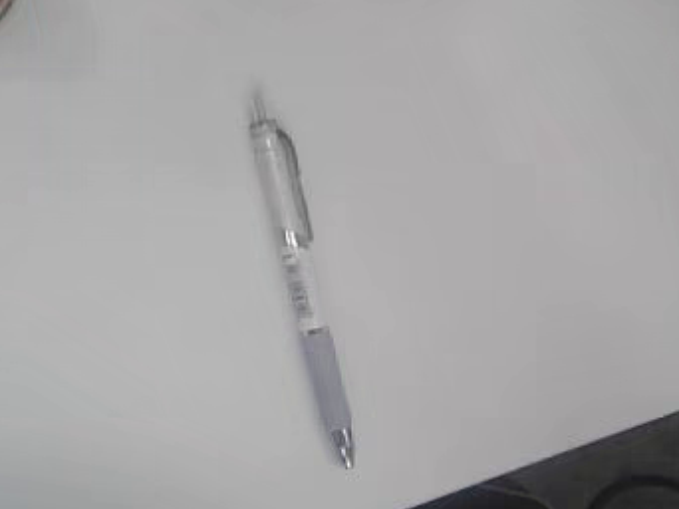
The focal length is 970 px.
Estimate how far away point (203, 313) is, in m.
0.37
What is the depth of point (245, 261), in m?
0.38
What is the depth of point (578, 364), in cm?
41.5
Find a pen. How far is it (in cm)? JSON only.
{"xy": [302, 293], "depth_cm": 37.5}
